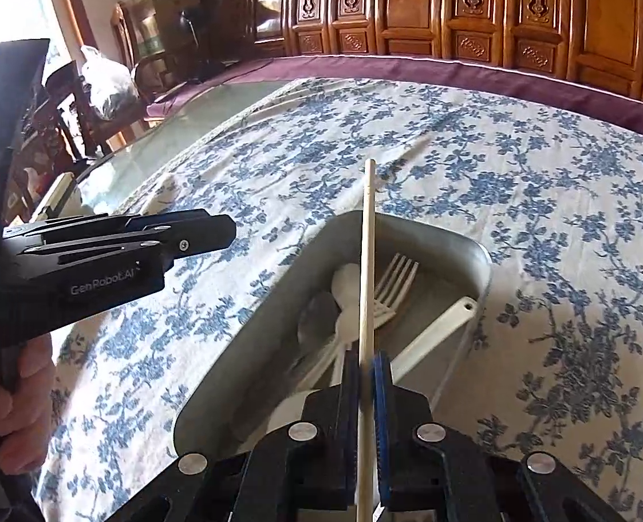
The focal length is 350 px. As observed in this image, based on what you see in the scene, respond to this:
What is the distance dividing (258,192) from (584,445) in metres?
0.400

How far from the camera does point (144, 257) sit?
0.109m

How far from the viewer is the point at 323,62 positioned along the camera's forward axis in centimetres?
118.6

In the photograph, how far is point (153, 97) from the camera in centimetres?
143.1

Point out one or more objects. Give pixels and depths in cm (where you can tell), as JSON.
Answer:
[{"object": "pale chopstick", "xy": [366, 291]}, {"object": "metal tray", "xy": [253, 343], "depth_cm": 22.0}, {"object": "white plastic fork", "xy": [394, 285], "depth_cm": 25.4}, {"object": "white ladle handle", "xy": [440, 328], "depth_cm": 21.2}]

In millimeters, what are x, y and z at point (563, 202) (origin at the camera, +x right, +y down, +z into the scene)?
(243, -63, 293)

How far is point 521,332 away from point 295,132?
423mm

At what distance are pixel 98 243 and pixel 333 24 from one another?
1.472 m

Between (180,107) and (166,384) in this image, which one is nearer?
(166,384)

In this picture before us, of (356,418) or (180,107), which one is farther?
(180,107)

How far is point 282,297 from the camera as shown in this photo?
0.233 metres

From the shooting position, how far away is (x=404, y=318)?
246 millimetres

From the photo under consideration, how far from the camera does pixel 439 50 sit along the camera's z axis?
103.4 centimetres

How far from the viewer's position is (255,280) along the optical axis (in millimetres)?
310

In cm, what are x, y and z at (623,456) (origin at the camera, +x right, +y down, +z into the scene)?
(18.5, 12.3, 13.3)

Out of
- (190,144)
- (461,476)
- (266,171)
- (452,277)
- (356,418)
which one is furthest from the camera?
(190,144)

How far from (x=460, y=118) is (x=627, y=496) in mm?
483

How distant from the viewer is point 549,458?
2.29 inches
